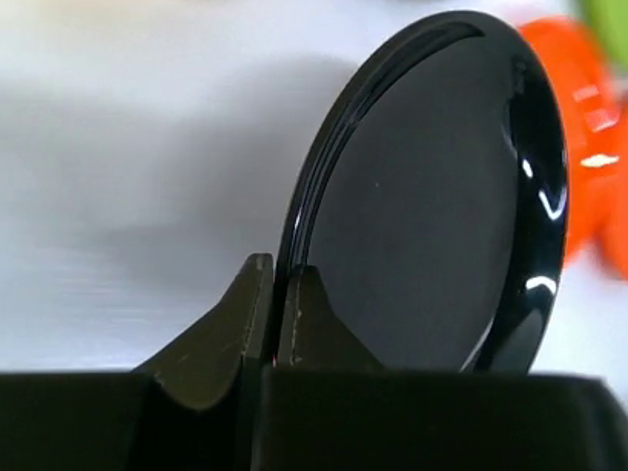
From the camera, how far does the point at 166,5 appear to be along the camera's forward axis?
0.696ft

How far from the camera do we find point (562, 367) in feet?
1.435

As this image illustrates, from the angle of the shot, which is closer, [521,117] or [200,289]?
[521,117]

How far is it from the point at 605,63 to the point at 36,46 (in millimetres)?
373

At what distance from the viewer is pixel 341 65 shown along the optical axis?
267 mm

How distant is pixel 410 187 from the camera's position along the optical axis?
0.181 metres

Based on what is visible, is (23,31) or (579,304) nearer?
(23,31)

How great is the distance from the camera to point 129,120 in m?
0.211

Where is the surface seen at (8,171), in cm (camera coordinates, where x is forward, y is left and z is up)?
(18.9, 9.7, 2.0)

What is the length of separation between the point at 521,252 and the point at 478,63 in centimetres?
7.9

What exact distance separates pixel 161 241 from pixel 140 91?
0.183 feet

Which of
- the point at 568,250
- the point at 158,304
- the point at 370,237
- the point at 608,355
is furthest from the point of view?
the point at 608,355

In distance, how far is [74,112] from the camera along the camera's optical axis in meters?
0.198

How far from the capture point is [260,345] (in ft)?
0.317

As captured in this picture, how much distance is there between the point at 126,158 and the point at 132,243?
0.031 m

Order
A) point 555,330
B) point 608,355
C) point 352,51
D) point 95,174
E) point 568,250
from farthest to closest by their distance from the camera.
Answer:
point 608,355 → point 555,330 → point 568,250 → point 352,51 → point 95,174

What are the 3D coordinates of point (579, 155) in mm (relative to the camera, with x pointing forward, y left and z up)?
(373, -165, 50)

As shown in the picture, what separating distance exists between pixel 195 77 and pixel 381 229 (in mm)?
99

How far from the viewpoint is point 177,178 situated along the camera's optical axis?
22.6cm

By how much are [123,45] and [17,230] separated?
0.072 m

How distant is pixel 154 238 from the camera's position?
22.4 cm

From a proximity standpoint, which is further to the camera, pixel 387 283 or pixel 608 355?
pixel 608 355

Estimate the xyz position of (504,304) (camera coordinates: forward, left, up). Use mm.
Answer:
(230, -72, -26)
